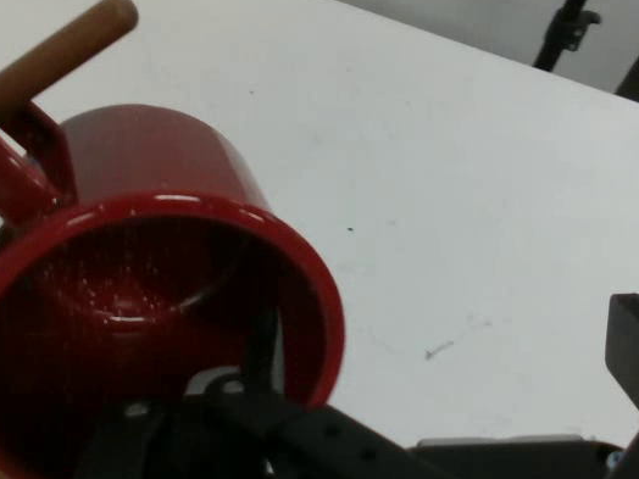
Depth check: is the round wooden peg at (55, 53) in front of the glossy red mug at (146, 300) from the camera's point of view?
Yes

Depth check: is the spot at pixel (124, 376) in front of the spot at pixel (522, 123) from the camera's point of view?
Yes

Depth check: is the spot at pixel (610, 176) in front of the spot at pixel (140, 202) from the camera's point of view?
No

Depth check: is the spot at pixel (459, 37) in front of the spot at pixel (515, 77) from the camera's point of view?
No

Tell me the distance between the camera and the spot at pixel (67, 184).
Roughly 18.6cm

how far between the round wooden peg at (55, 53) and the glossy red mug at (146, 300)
Roughly 11.2cm

